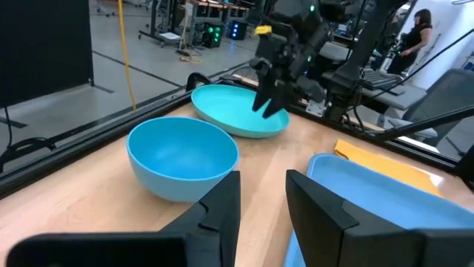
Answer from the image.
The side of the gripper that the bowl at <183, 152> is on is the left.
To be level with the bowl at <183, 152>, the gripper must still advance 265 mm.
